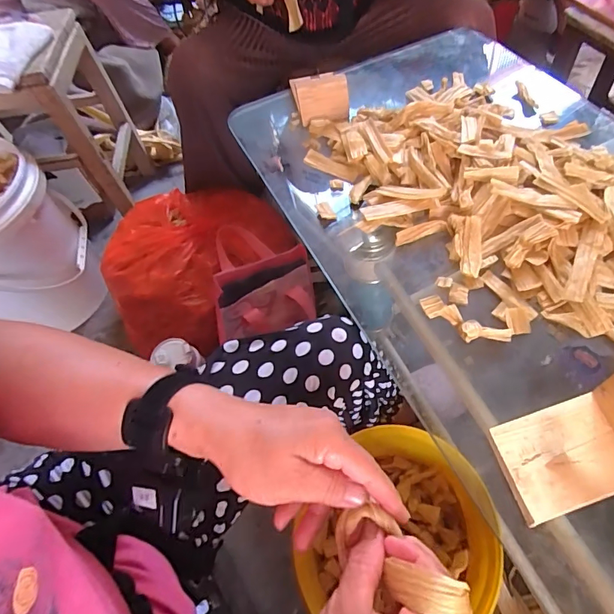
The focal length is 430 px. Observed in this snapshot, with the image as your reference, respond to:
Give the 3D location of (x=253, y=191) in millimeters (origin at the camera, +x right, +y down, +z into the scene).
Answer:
(-115, -264, 942)

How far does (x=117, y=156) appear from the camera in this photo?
1.103 metres

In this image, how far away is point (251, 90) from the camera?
0.780 meters

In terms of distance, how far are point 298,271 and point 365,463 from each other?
47.7 centimetres

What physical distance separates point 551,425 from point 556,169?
313 mm

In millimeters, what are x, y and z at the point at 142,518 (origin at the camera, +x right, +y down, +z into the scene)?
(-139, 179, 422)

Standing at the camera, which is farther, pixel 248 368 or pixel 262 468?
pixel 248 368

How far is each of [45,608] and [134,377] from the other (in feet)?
0.420

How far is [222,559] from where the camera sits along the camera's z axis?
0.790 m

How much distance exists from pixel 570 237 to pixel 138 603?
0.517 meters

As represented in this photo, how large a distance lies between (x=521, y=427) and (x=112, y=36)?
1.517 meters

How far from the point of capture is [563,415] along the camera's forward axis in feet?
1.217

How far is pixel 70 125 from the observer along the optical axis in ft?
2.860

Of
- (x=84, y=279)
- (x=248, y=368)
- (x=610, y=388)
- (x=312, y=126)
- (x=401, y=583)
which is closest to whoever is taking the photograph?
(x=401, y=583)

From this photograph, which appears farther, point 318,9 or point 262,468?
point 318,9

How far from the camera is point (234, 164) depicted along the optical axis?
890 millimetres

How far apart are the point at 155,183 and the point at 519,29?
153.9 centimetres

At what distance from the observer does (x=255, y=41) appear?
0.804 metres

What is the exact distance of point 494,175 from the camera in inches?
18.55

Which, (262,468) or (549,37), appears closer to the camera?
(262,468)

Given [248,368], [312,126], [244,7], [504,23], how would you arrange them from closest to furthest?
[248,368] → [312,126] → [244,7] → [504,23]

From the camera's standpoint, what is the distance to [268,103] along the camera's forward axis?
670 mm

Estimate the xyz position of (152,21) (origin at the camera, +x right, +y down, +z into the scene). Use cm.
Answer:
(-47.8, -90.0, 129.3)
